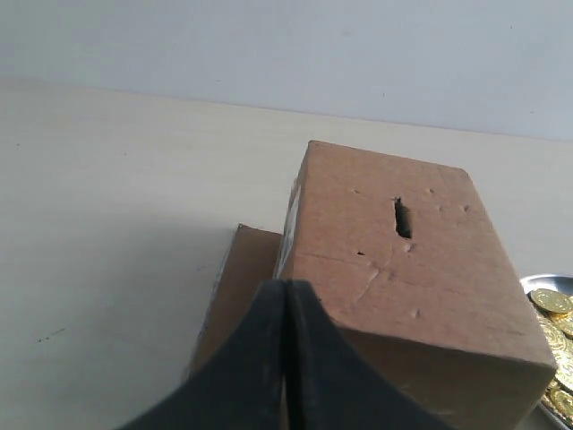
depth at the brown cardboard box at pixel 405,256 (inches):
10
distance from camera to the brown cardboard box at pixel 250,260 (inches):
15
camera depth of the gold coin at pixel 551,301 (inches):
15
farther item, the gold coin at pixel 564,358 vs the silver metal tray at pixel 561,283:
silver metal tray
